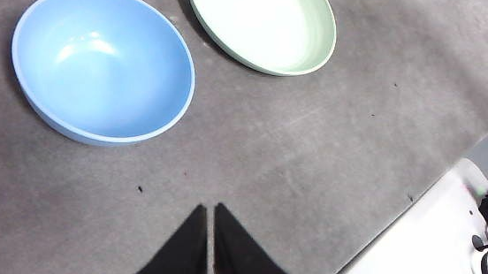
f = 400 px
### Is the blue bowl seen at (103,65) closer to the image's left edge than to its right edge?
yes

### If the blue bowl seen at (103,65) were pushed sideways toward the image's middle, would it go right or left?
right

